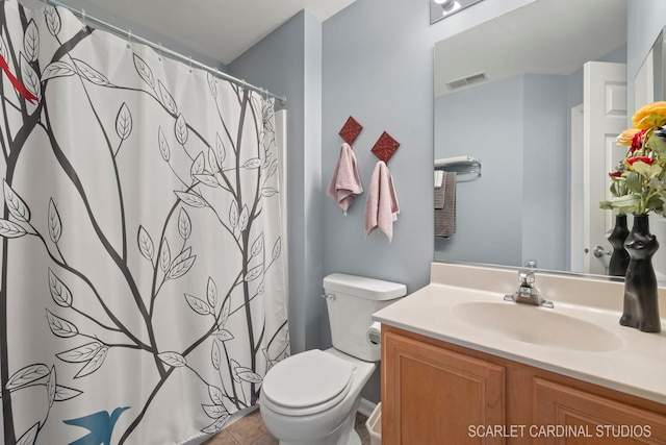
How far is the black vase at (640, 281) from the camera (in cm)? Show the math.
Opposite edges: (638, 214), (641, 331)
Physical size ≈ 34.0 cm
Size in the image = √((641 − 638)² + (331 − 214)²) = 117 px
Focal length ≈ 280 px
Depth = focal length × physical size / size in the image = 280 × 34.0 / 117 = 81.4 cm
